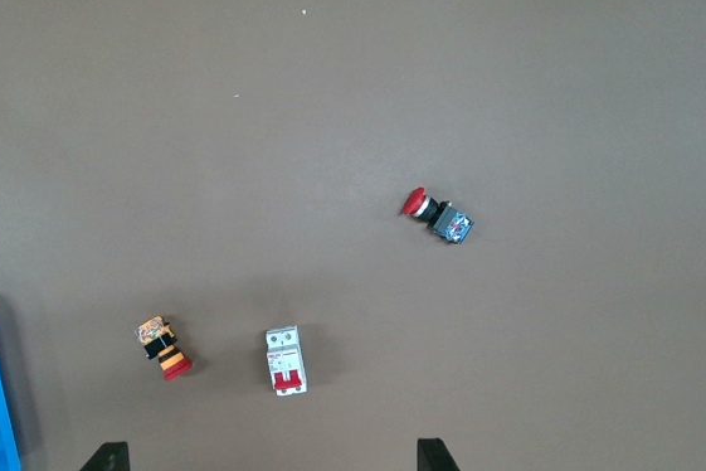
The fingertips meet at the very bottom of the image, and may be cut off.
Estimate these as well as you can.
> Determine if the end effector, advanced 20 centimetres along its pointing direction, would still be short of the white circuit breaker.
yes
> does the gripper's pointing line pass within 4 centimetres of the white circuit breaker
no
